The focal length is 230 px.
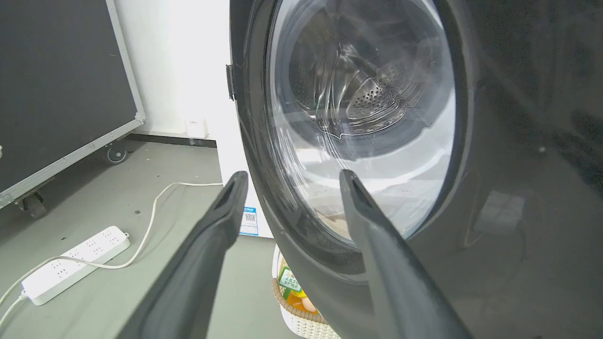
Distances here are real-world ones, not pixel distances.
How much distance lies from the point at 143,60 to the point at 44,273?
2.813 feet

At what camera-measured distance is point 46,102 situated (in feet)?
2.25

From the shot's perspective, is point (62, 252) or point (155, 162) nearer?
point (62, 252)

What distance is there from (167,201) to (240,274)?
1.429ft

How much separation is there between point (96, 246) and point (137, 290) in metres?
0.21

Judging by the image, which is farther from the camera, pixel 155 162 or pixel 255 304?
pixel 155 162

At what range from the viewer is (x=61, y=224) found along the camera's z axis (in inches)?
29.01

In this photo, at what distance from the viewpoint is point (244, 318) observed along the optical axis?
519 mm

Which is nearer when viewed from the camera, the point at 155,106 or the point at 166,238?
the point at 166,238

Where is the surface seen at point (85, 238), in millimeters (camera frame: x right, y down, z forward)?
(-664, 230, 696)

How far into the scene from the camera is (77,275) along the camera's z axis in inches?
22.68

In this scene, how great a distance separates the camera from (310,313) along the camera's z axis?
1.288 ft

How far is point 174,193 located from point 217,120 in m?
0.55

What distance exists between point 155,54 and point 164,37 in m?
0.09

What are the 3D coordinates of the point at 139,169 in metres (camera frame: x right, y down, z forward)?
(-0.712, 0.023, 1.020)

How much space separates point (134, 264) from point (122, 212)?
258 mm

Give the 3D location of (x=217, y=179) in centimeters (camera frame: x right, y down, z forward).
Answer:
(-33.5, 6.3, 95.9)

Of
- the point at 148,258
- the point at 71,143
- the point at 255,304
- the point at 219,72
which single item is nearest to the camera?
the point at 219,72

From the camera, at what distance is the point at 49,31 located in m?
0.65

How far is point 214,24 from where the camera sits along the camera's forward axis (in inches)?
15.15

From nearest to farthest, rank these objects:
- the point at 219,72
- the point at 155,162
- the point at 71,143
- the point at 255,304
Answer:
the point at 219,72, the point at 255,304, the point at 71,143, the point at 155,162

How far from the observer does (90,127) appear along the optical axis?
84.5 centimetres

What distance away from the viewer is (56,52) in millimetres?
686
